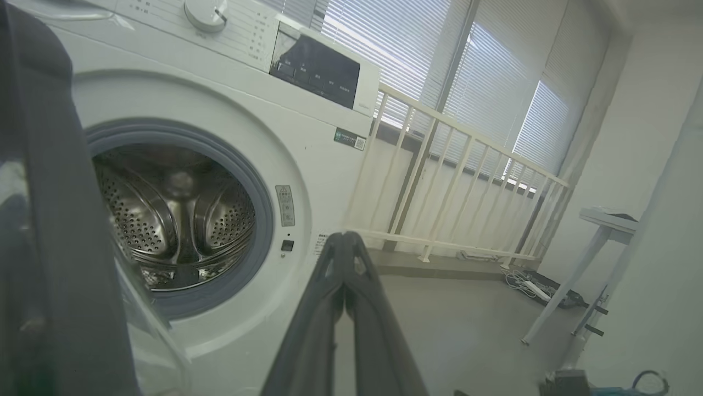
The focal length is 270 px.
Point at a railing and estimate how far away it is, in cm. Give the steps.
Pixel: (462, 223)
Opposite edges: (418, 252), (478, 134)
Span in the image = √((478 − 418)² + (252 − 134)²) = 132 px
Physical span ≈ 91.6 cm
Distance = focal length × physical span ÷ span in the image = 270 × 91.6 ÷ 132 = 187.4 cm
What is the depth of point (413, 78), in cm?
152.6
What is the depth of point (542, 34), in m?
1.85
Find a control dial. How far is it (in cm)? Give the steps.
Pixel: (208, 20)
Opposite edges: (186, 16), (226, 16)
Span in the image = 226 − 186 = 40 px
Physical span ≈ 4.6 cm
Distance = focal length × physical span ÷ span in the image = 270 × 4.6 ÷ 40 = 31.1 cm
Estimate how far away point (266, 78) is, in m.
0.39
